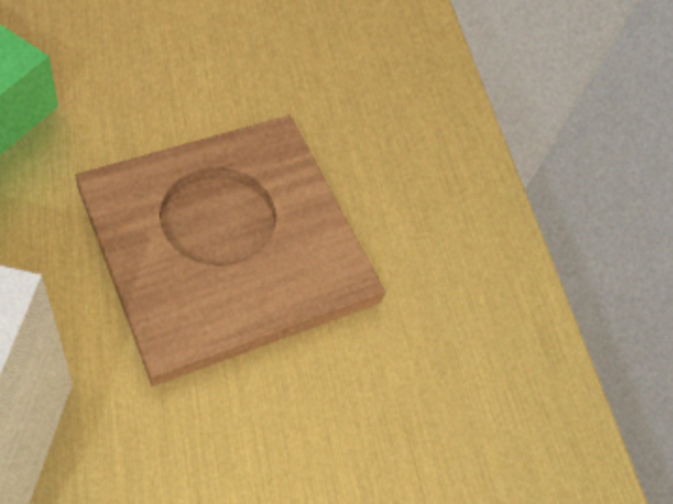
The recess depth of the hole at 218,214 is 7 millimetres.
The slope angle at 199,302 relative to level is 0°.
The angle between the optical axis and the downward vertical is 31°.
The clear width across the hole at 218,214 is 43 millimetres.
